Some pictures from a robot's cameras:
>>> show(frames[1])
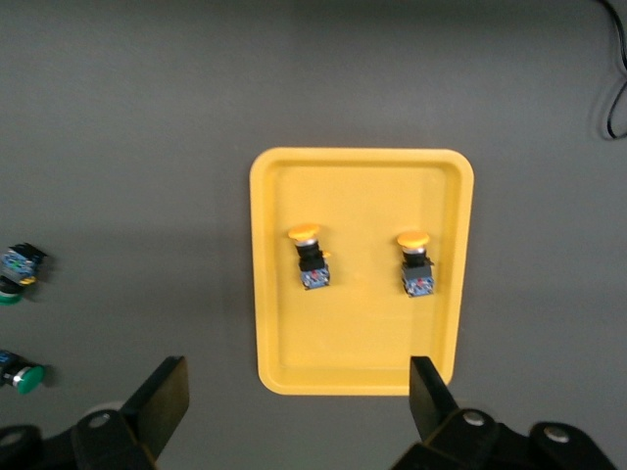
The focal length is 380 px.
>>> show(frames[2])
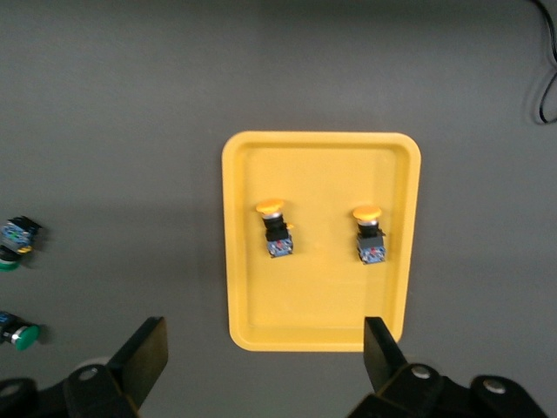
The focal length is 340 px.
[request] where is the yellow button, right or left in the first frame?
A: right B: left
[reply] A
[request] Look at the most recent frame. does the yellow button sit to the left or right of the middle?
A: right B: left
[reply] A
